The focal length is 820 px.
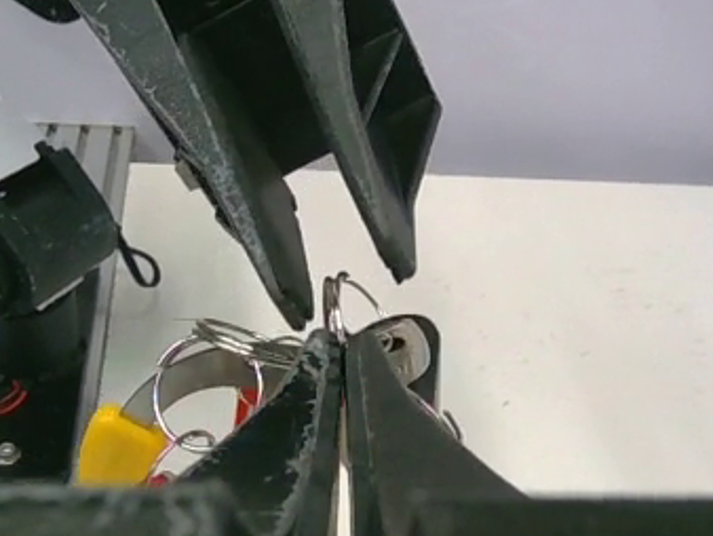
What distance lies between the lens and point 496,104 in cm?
82.1

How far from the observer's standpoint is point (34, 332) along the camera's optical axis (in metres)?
0.49

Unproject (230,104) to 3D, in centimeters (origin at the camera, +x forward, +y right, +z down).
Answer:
(20.0, -3.1, -4.0)

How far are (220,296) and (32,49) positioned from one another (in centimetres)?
30.6

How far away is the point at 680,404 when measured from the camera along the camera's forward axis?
0.59 meters

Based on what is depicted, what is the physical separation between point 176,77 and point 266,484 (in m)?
0.13

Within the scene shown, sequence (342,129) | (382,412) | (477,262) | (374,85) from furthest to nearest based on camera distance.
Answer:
(477,262)
(374,85)
(342,129)
(382,412)

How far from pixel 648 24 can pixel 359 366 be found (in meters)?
0.77

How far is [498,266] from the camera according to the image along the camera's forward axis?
2.266 ft

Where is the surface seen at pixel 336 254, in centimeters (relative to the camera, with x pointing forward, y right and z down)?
(67.3, -1.7, -1.1)

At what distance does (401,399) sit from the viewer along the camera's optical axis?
0.11 meters

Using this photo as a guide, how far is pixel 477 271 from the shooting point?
2.235 feet

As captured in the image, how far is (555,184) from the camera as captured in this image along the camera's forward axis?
80.7cm

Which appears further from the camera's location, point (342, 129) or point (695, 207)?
point (695, 207)

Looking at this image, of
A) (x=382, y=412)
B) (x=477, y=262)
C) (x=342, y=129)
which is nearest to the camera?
(x=382, y=412)

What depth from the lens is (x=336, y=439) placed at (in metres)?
0.10

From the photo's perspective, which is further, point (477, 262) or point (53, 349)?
point (477, 262)

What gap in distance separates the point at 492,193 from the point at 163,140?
32.1cm

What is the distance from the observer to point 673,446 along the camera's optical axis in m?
0.56

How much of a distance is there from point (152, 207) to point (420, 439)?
2.054ft

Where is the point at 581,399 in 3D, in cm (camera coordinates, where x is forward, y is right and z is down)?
(58.0, 15.8, 9.3)

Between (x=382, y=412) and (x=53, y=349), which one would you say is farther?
(x=53, y=349)

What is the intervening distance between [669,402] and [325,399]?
0.54m
